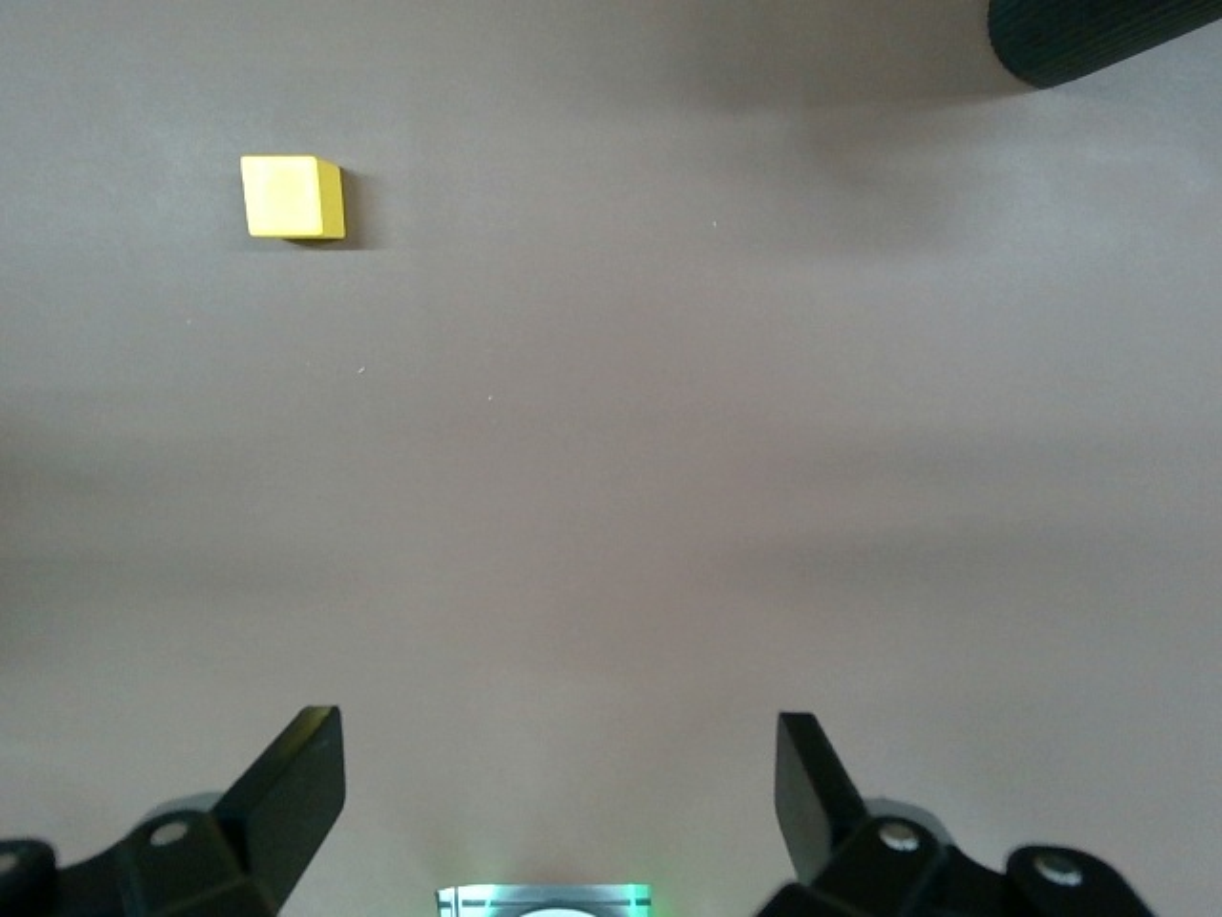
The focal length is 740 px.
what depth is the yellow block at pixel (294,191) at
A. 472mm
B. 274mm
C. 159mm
A. 472mm
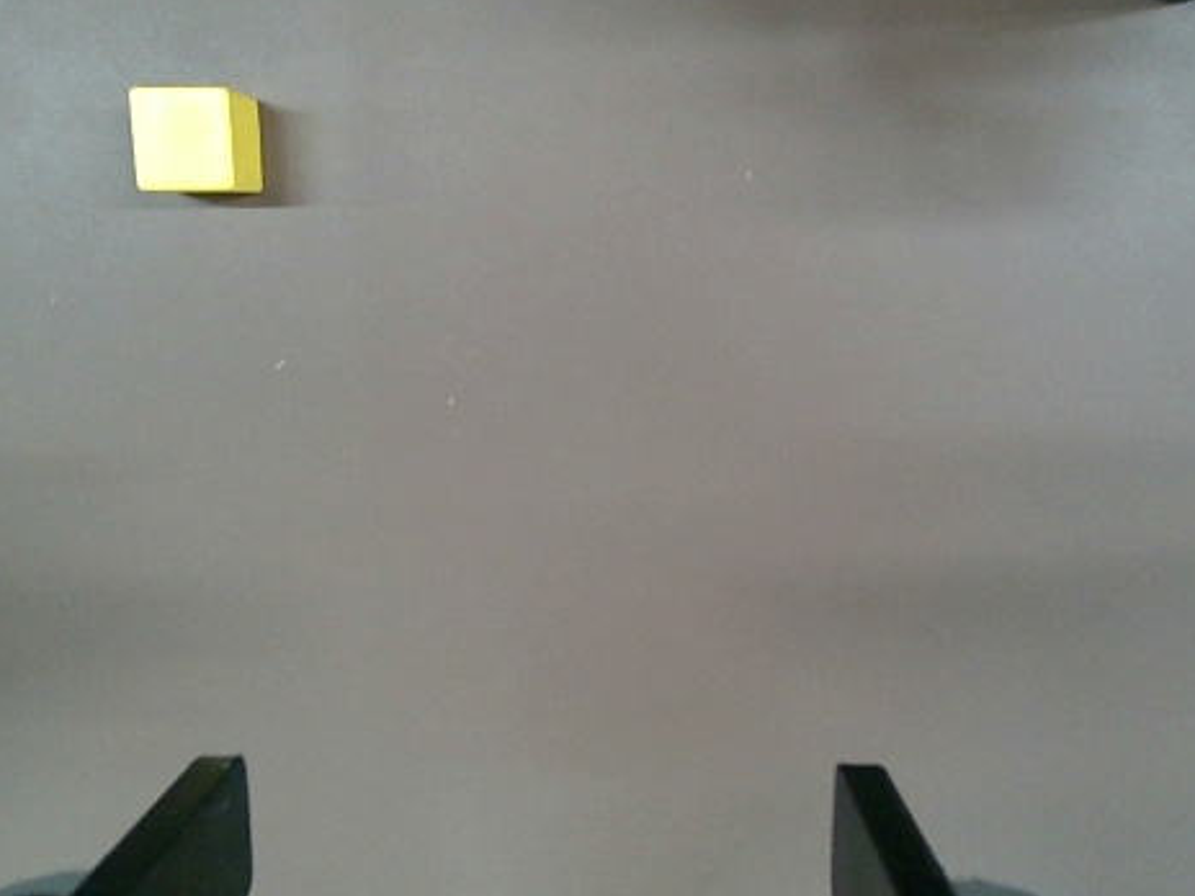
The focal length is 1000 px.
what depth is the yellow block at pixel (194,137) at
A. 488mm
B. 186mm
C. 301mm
A. 488mm
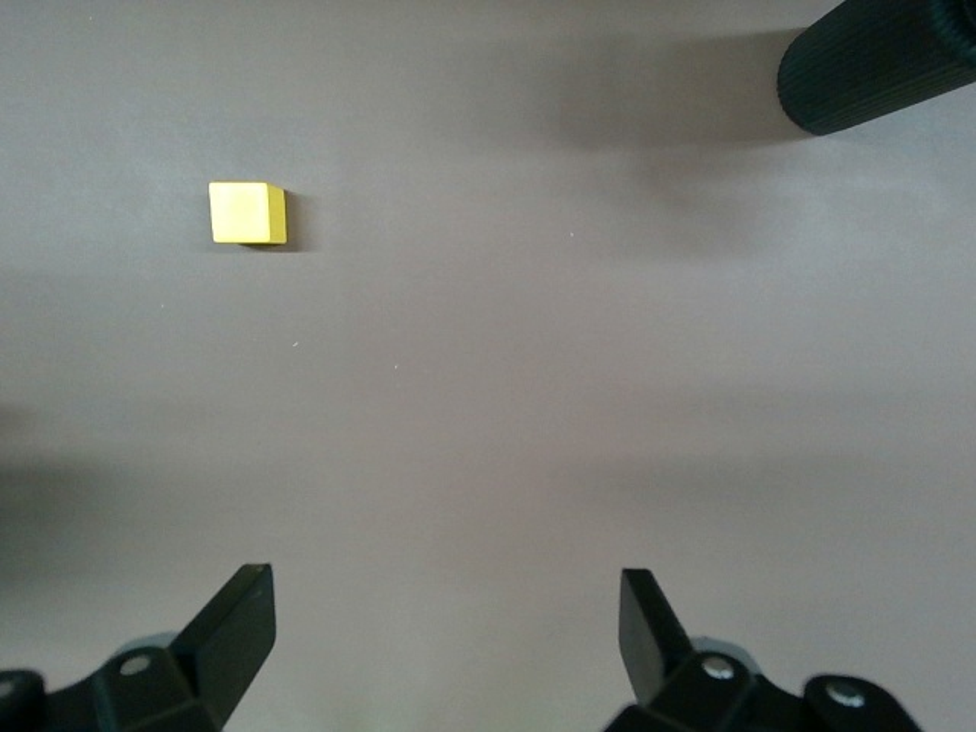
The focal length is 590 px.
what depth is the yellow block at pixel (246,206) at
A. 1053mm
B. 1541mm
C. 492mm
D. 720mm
C. 492mm
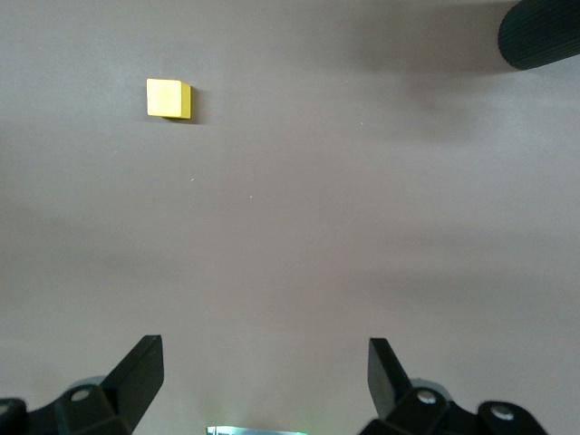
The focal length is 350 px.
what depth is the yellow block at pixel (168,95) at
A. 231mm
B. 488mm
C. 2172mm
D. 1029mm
B. 488mm
